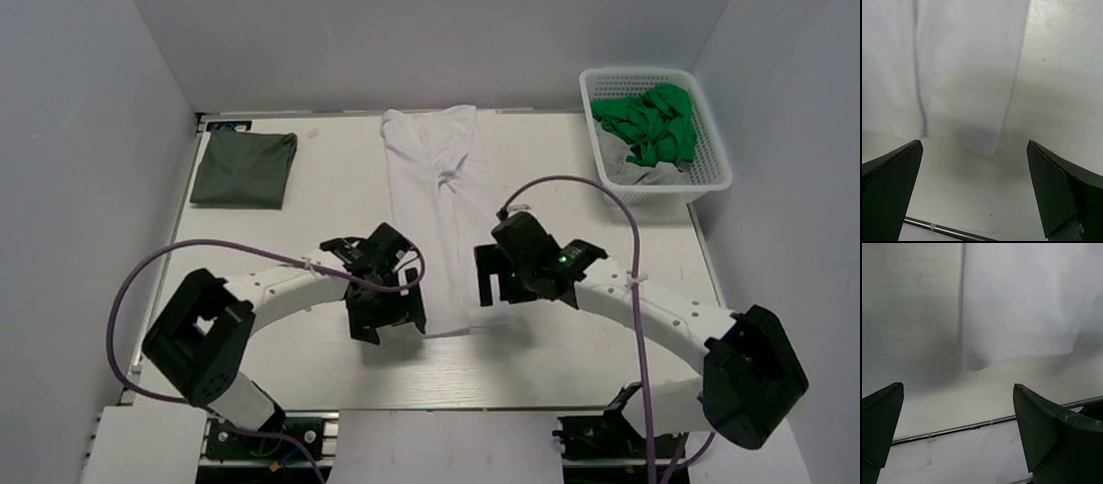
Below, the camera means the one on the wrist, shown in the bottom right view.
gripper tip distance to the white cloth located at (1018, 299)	9.1 cm.
